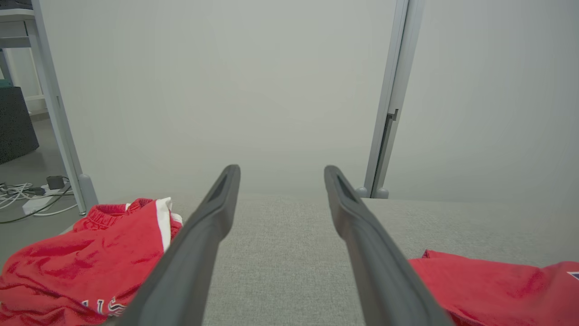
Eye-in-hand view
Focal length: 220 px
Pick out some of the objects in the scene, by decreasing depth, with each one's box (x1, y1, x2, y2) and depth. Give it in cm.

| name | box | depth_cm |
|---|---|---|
| black power adapter | [47, 176, 65, 190] | 104.5 |
| red clothing | [0, 198, 182, 325] | 23.0 |

